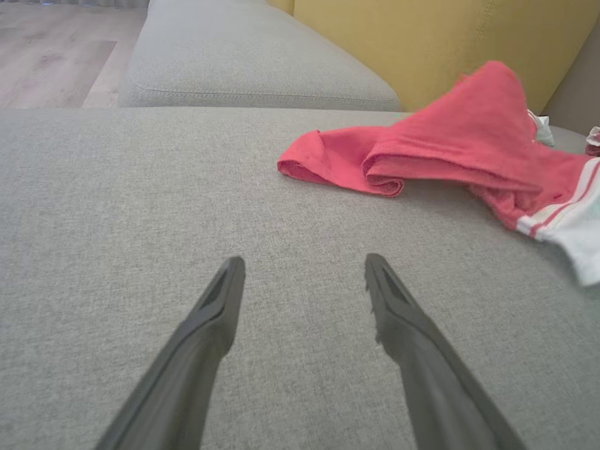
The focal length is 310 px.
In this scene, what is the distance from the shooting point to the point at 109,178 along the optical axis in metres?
0.223

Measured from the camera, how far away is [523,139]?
0.232 metres

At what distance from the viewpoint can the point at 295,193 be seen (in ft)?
0.772

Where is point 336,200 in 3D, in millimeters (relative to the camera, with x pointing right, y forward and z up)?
(28, 234, 19)

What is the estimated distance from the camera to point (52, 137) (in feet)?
0.871

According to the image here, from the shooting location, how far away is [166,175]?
0.233m

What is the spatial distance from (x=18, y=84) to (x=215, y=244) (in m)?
1.632

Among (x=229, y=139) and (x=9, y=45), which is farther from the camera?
(x=9, y=45)

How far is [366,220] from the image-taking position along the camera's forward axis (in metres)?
0.222

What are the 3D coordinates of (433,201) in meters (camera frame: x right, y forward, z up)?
(0.110, 0.251, 0.019)

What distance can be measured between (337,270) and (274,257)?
0.040 meters

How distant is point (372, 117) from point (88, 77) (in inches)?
59.89

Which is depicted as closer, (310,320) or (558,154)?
(310,320)

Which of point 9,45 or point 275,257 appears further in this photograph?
point 9,45

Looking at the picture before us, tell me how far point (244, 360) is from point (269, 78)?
533 millimetres

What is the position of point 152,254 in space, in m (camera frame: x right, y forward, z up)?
(-0.085, 0.176, -0.017)

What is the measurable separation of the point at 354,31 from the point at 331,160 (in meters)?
0.815

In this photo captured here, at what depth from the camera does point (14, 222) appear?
7.14 inches

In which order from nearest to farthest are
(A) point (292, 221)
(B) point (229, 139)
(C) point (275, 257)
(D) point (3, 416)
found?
(D) point (3, 416) < (C) point (275, 257) < (A) point (292, 221) < (B) point (229, 139)

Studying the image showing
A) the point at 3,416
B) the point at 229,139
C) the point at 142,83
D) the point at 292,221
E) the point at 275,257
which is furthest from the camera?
the point at 142,83

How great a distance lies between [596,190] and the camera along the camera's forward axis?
0.253m

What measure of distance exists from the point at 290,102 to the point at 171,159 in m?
0.361

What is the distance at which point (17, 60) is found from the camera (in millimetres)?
1422
